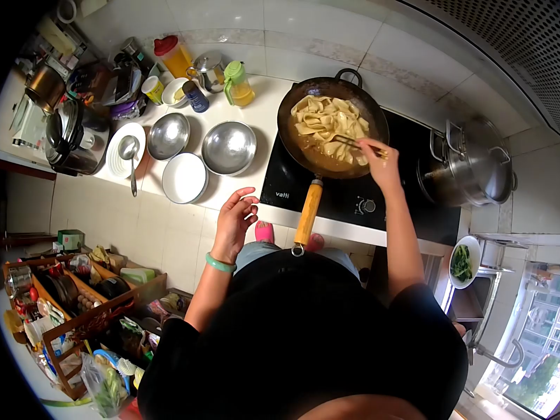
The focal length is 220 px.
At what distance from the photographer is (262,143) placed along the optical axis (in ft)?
2.269

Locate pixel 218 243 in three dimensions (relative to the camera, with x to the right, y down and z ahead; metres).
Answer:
(-0.117, 0.062, 0.389)

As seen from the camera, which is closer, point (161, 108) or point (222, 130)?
point (222, 130)

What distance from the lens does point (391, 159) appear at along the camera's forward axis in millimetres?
391

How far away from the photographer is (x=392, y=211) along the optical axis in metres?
0.406

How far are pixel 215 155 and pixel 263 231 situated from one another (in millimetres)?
855

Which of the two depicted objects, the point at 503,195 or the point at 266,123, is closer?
the point at 503,195

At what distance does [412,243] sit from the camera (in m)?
0.386

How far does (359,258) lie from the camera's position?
4.774 ft

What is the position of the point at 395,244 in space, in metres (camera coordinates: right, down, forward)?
(0.241, 0.075, 0.402)

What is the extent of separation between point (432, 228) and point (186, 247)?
1488 millimetres

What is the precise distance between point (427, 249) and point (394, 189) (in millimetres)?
506

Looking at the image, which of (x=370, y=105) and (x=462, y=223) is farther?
(x=462, y=223)

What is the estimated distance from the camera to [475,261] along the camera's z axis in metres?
0.577

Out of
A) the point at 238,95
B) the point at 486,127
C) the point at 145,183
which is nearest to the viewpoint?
the point at 486,127

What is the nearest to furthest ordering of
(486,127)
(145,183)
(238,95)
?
(486,127) → (238,95) → (145,183)

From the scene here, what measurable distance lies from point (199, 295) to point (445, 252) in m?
0.851

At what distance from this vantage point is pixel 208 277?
383 millimetres

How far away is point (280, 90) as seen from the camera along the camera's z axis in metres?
0.690

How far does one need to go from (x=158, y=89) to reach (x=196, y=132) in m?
0.246

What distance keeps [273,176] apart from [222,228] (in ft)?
1.040

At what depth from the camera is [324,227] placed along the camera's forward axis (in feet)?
2.155

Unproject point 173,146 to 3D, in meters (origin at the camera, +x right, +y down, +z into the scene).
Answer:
(-0.371, -0.213, 0.652)
